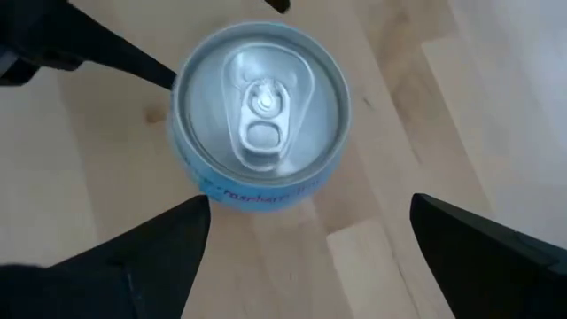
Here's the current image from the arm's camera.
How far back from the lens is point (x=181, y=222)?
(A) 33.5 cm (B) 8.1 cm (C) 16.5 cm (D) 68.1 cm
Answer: B
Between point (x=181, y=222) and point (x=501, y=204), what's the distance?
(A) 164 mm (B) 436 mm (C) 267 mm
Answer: C
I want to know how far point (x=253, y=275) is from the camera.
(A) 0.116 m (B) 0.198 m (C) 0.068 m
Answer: B
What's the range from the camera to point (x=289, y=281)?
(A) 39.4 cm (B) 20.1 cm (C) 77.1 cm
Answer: B
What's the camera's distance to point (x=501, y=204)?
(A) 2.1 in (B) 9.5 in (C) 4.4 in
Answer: B
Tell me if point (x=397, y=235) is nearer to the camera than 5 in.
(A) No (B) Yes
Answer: A
